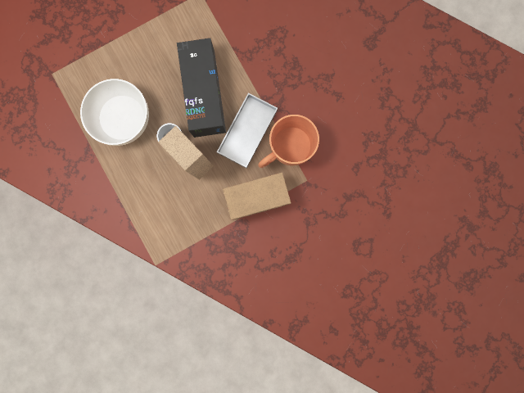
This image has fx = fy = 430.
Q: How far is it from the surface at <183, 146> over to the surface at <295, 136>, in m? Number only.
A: 0.240
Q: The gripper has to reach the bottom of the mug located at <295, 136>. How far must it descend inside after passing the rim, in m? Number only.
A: 0.067
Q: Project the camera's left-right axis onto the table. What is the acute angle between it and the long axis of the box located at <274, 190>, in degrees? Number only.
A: 16
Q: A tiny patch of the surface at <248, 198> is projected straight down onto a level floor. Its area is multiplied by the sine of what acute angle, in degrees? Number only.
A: 90
